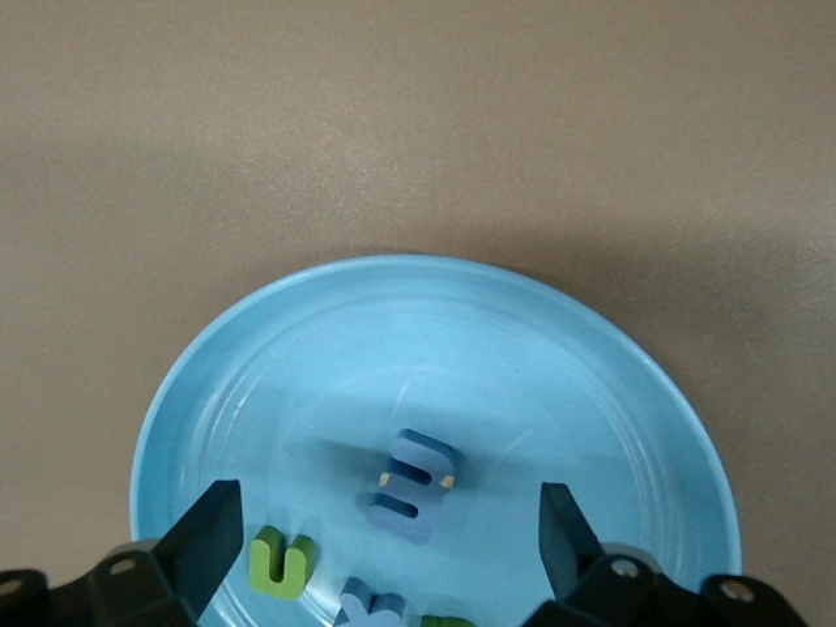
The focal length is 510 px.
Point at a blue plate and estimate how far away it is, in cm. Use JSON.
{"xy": [289, 399], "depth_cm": 18.5}
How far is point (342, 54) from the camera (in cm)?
16.6
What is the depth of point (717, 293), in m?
0.16
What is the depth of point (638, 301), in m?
0.17
